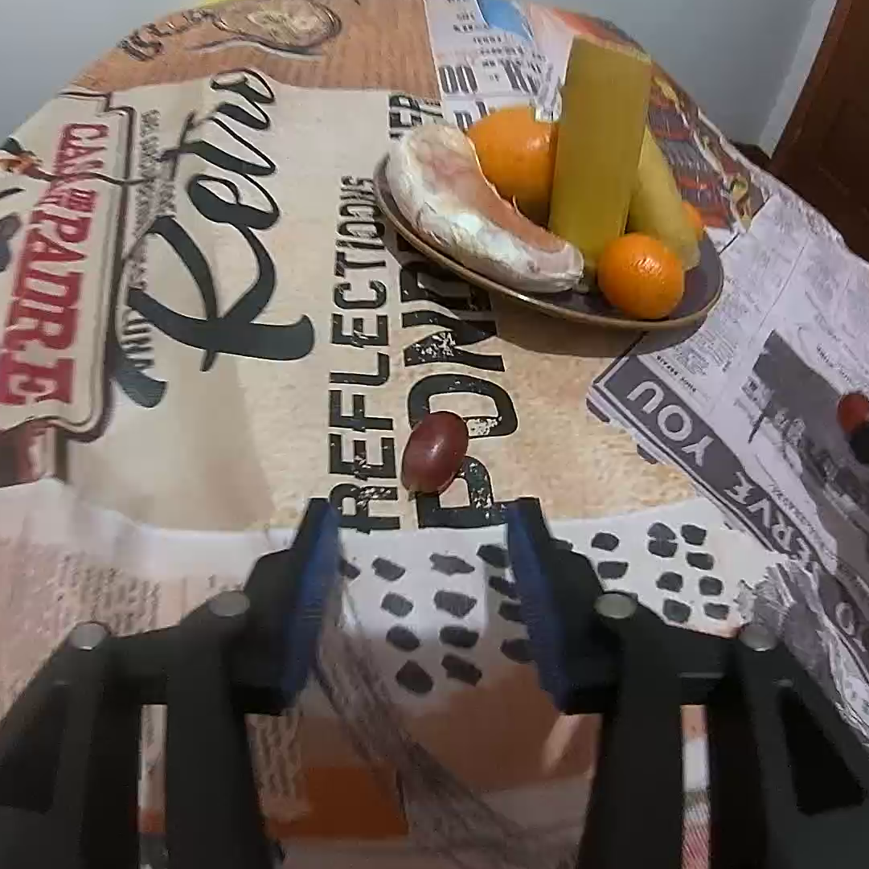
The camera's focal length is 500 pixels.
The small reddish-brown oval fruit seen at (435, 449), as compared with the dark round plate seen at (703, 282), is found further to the left in the image.
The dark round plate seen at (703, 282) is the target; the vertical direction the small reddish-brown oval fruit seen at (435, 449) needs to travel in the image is up.
